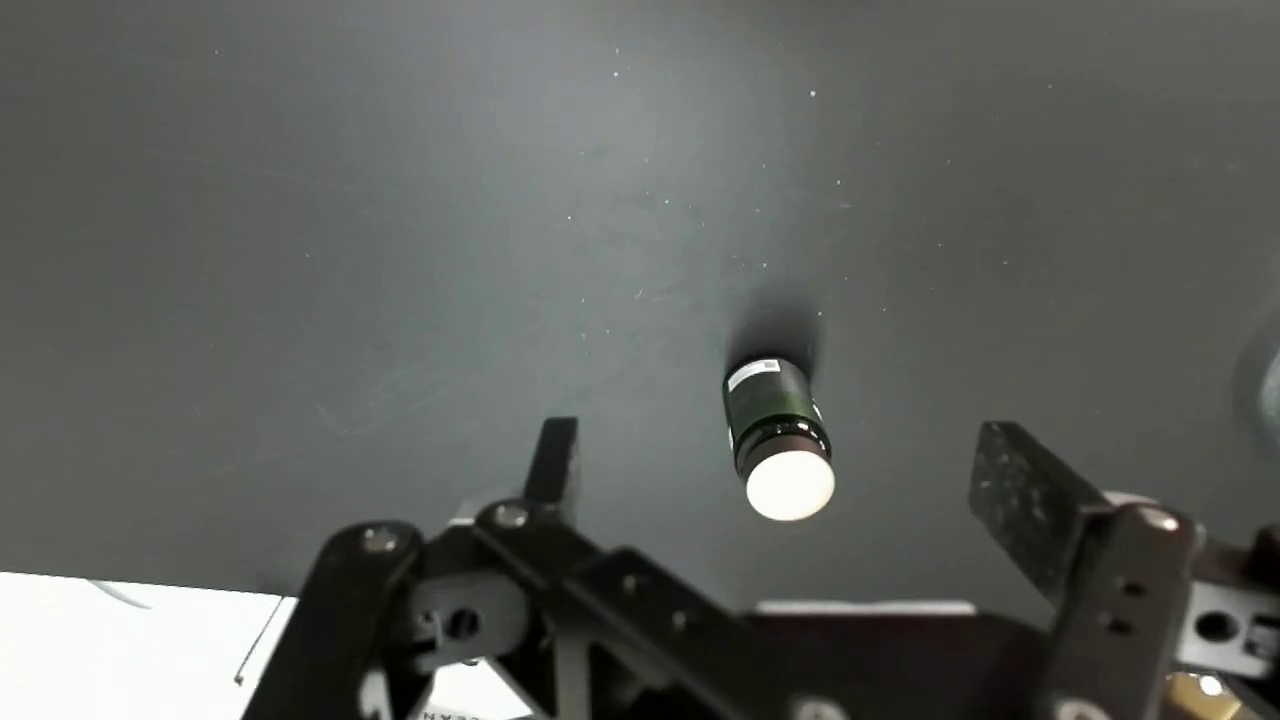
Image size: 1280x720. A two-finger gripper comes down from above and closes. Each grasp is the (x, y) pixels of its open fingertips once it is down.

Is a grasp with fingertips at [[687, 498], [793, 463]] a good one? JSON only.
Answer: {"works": false, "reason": "finger_hits_object"}

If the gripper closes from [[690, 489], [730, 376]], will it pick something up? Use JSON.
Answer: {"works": false, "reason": "misses"}

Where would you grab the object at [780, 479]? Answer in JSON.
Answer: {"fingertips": [[719, 468], [846, 436]]}

